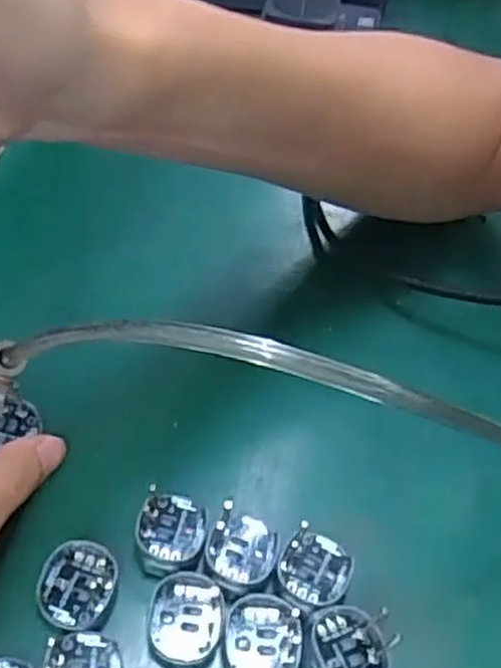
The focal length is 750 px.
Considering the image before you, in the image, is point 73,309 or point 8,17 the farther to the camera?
point 73,309

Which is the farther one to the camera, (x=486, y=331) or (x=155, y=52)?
(x=486, y=331)

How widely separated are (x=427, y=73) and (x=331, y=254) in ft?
0.366

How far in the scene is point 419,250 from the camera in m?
0.378

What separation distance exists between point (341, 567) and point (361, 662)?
0.103 ft

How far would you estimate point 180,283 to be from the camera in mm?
368

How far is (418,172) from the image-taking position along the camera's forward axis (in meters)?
0.292

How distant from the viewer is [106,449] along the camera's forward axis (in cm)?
28.9

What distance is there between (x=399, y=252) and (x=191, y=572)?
196 millimetres

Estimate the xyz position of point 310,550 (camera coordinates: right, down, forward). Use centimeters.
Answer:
(2.1, 7.7, 26.9)

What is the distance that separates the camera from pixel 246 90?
0.696 feet

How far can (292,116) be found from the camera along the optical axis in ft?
0.774

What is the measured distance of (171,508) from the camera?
27.3cm

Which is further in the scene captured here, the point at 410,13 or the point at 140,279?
the point at 410,13

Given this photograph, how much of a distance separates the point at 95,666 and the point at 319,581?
0.079 meters

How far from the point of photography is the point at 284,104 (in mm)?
230

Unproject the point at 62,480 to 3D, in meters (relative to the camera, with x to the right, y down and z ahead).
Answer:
(-0.071, 0.055, 0.281)

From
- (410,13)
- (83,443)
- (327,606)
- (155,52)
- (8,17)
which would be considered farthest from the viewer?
(410,13)

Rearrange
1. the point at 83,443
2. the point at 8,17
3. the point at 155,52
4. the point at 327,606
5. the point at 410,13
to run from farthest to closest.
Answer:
the point at 410,13
the point at 83,443
the point at 327,606
the point at 155,52
the point at 8,17

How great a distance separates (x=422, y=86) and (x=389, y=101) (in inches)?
0.92

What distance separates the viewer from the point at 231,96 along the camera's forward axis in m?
0.210

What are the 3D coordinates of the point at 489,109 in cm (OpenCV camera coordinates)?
(9.7, -9.1, 31.0)

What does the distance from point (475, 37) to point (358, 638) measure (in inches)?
18.15
